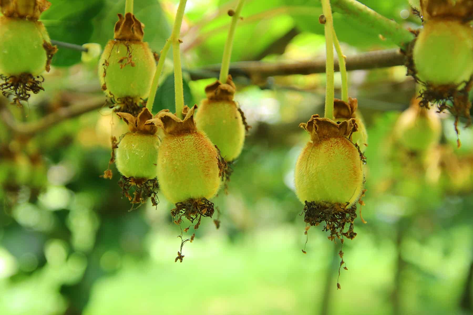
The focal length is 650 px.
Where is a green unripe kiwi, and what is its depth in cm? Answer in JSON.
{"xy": [186, 159], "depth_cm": 20.8}
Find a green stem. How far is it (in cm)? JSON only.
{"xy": [178, 79], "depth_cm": 21.7}
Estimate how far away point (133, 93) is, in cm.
23.0
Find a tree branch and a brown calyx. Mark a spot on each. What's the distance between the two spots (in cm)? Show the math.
Tree branch: at (303, 65), depth ≈ 31.7 cm
Brown calyx: at (328, 128), depth ≈ 21.4 cm
Gap in the image plane ≈ 3.5 cm
Depth gap = 31.7 - 21.4 = 10.3 cm
Distance = √(gap in the image plane² + depth gap²) = √(3.5² + 10.3²) = 10.9 cm
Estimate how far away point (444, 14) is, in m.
0.203
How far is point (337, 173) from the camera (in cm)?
20.9
